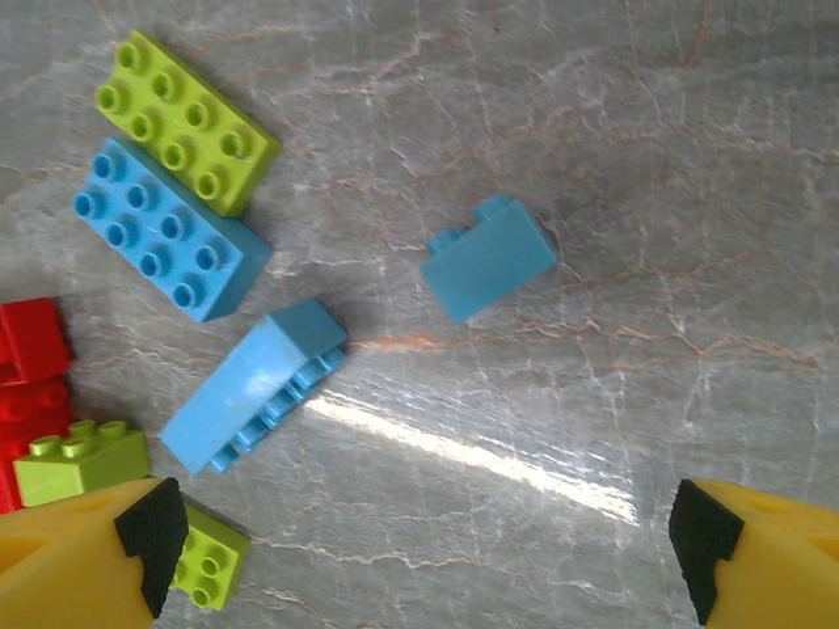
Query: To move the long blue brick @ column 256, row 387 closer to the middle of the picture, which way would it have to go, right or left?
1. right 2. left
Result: 1
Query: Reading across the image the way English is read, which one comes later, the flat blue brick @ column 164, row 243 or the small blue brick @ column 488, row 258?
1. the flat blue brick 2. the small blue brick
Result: 2
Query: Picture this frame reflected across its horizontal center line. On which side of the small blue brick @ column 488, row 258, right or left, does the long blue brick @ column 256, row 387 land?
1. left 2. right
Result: 1
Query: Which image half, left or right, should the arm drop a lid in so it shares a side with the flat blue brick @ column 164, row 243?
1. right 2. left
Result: 2
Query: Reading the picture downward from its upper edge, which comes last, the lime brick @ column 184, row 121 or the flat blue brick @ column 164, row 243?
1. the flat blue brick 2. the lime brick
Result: 1
